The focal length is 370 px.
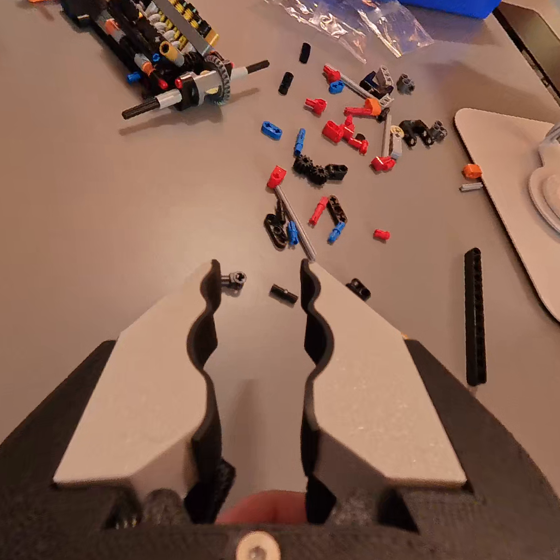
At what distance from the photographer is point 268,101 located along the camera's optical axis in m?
0.29

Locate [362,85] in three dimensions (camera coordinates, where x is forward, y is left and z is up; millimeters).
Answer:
(334, -70, 165)

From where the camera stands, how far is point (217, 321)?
0.19m

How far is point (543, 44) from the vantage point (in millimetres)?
530

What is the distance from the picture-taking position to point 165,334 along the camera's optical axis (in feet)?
0.30

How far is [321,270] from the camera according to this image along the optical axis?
125 mm

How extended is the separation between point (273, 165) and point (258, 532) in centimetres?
23.6

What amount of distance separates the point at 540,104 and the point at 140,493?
21.41 inches

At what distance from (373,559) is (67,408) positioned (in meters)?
0.06

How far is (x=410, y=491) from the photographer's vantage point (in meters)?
0.06

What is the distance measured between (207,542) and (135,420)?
0.096ft

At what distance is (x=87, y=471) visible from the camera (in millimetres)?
60

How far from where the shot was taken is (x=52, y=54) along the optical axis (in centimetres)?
23.7

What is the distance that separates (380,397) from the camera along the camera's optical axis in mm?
78

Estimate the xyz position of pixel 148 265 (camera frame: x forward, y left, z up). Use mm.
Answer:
(193, 70, 7)

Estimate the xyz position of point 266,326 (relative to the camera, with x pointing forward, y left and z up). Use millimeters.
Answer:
(199, 8, -26)

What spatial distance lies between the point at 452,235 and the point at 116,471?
0.28 metres
